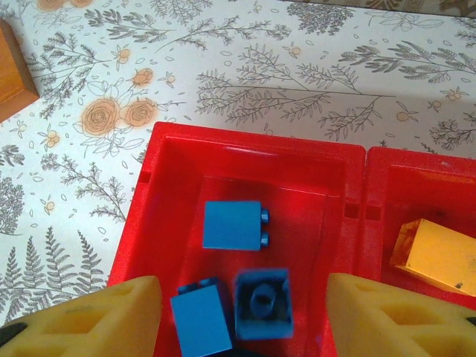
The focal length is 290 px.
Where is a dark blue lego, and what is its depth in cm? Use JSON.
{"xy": [232, 227], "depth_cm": 19.2}
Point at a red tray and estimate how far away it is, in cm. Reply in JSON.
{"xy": [308, 182], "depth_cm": 19.7}
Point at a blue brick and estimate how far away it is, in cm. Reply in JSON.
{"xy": [202, 308], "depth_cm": 18.2}
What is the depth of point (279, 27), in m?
0.272
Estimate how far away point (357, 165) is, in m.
0.147
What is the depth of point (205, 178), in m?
0.235
